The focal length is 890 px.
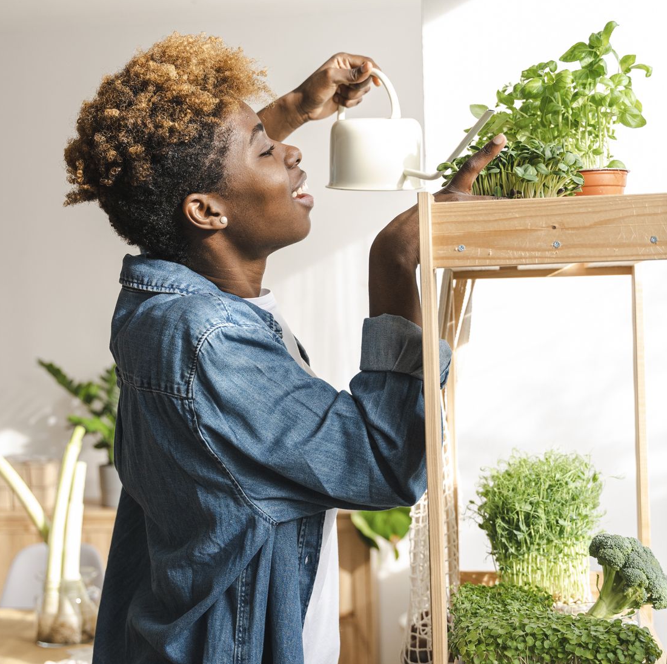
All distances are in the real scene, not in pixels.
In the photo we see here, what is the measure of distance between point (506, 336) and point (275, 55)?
2.54 meters

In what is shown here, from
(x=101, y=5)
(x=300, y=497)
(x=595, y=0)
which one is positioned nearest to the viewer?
(x=300, y=497)

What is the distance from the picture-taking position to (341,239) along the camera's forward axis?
3.78 m

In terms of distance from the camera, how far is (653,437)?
1.59 metres

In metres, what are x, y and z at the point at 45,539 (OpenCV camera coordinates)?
(-0.73, 0.52, 2.28)

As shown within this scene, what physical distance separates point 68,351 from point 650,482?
2.92 meters

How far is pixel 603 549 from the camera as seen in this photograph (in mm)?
1022

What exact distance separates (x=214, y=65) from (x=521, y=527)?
2.33 feet

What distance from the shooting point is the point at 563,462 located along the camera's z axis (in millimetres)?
1243

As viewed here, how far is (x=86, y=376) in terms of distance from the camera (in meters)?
3.90

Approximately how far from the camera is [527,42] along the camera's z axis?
1550mm

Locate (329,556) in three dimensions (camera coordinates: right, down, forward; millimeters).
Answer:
(-5, 272, 1082)

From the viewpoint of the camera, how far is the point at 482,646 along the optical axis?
0.93 metres

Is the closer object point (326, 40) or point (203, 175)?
point (203, 175)

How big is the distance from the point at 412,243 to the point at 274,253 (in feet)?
9.82

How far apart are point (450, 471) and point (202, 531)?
1.69 ft

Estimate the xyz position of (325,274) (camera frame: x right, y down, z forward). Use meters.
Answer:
(-0.04, -0.25, 3.78)

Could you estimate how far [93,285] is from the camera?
3931mm

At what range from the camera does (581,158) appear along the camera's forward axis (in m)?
1.01

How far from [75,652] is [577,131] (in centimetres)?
171

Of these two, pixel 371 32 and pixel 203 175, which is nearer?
pixel 203 175

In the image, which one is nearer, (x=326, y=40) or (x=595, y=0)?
(x=595, y=0)

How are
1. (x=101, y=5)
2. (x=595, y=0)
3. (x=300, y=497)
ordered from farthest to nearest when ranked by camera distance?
(x=101, y=5) → (x=595, y=0) → (x=300, y=497)
